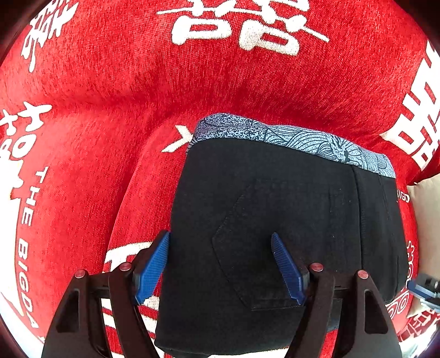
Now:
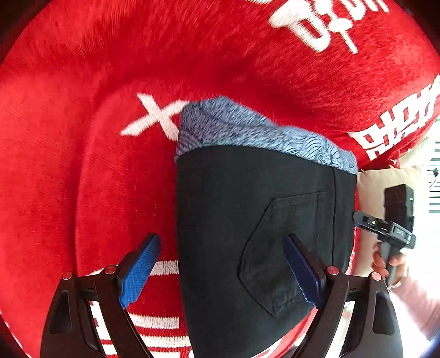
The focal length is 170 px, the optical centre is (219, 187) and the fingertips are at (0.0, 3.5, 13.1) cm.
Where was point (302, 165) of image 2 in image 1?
[298, 156]
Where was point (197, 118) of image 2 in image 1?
[200, 127]
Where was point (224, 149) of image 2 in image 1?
[209, 141]
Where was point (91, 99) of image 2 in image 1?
[143, 129]
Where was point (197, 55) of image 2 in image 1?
[209, 90]
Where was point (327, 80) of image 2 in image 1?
[319, 78]
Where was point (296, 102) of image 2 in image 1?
[308, 112]
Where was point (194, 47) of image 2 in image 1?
[204, 85]
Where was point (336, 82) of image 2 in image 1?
[328, 77]
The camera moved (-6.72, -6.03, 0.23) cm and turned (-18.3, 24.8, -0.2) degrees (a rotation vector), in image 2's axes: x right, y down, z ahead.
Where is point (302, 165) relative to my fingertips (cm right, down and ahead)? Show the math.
In image 1: (298, 156)
Lens distortion: small
Corrected for the turn = (298, 156) rotated by (18.3, -24.8, 0.2) degrees = (223, 100)
Shift in x = 223 − 302 = -79 px
Pixels from centre = 223 − 219 = 4 px
Depth = (focal length × move right − pixels from centre × move ahead) / shift = (170 × (-6.72) − 4 × 0.23) / (-79) = (-1142.4 − 0.92) / (-79) = -1143.32 / (-79) = 14.5 cm
Right of the camera ≈ 7.8 cm
Down from the camera ≈ -2.1 cm
Offset = (right, down, depth) − fingertips = (7.8, -2.1, 14.5) − (0.0, 3.5, 13.1) = (7.8, -5.6, 1.4) cm
Would closing now pinch that exact spot? no
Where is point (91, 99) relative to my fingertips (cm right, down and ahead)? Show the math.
In image 1: (143, 129)
Lens distortion: too large to triangulate
Depth by eye ≈ 12.1 cm
Right of the camera ≈ -13.4 cm
Down from the camera ≈ -9.3 cm
Offset = (right, down, depth) − fingertips = (-13.4, -9.3, 12.1) − (0.0, 3.5, 13.1) = (-13.4, -12.8, -1.0) cm
Would closing now pinch that exact spot? no
